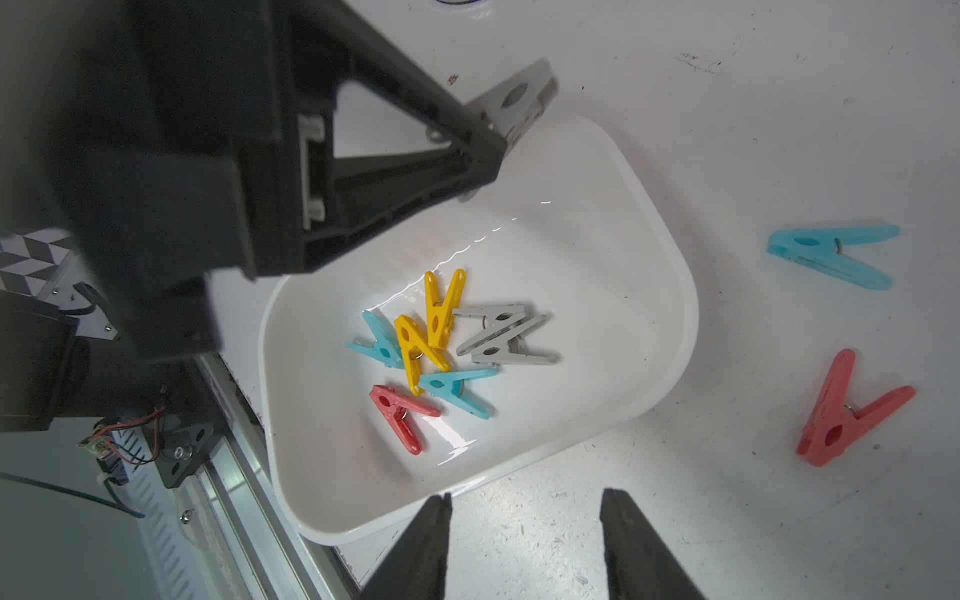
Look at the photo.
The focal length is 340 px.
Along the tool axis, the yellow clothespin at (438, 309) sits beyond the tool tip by 0.153 m.
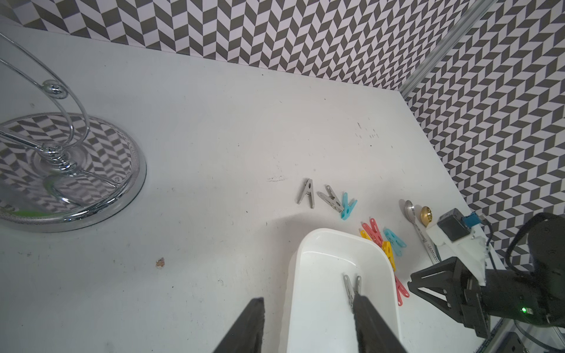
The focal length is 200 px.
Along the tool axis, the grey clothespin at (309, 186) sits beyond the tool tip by 0.294 m.
